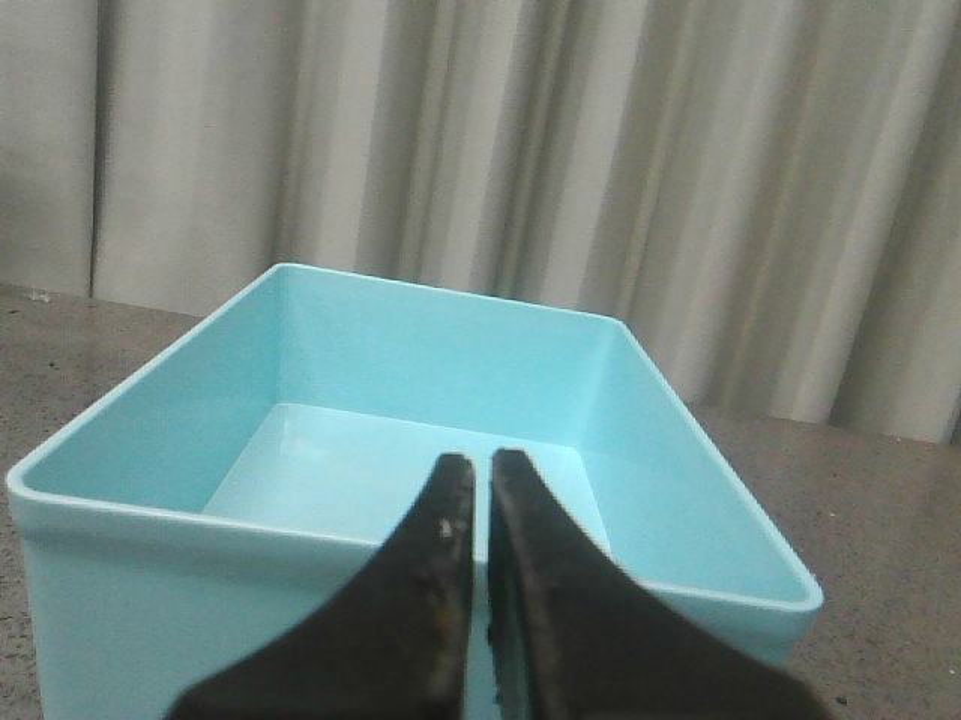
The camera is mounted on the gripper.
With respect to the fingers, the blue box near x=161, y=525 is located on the left.
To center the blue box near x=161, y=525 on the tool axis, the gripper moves 8.6 cm left and 4.9 cm down.
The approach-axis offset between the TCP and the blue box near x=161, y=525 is 7.5 cm.
